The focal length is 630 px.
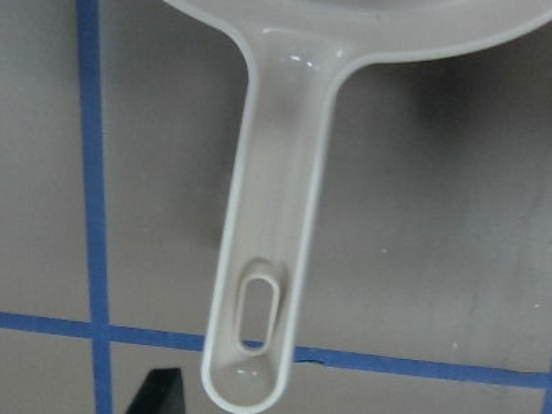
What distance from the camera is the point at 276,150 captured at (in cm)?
22.3

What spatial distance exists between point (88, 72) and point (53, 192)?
0.199 ft

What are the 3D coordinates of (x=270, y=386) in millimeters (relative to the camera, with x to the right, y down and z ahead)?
(-2, 61, 215)

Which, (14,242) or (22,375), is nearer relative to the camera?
(14,242)

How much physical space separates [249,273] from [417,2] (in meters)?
0.13

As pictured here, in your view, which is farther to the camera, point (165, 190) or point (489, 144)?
point (165, 190)

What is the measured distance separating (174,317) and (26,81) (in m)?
0.13

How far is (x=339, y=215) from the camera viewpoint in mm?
295

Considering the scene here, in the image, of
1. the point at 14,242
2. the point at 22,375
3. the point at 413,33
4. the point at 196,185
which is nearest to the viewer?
the point at 413,33

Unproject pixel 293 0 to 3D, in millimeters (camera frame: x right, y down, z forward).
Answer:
(7, -84, 259)

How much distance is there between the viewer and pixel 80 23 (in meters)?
0.28

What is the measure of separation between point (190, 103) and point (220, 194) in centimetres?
4.4

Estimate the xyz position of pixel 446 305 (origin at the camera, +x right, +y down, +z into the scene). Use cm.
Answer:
(8.4, 4.9, 30.4)

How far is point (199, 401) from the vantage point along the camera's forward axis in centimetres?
33.7

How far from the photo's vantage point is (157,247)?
310mm

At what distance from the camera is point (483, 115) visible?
272 mm

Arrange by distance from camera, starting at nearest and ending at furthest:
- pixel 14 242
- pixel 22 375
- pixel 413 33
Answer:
pixel 413 33
pixel 14 242
pixel 22 375

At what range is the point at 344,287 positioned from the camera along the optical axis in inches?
12.09

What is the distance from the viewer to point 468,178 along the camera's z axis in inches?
11.11

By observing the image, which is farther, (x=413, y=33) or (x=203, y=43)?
(x=203, y=43)

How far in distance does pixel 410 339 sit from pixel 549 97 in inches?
5.25

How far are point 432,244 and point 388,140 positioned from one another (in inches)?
2.17

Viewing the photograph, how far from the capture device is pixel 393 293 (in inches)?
12.01
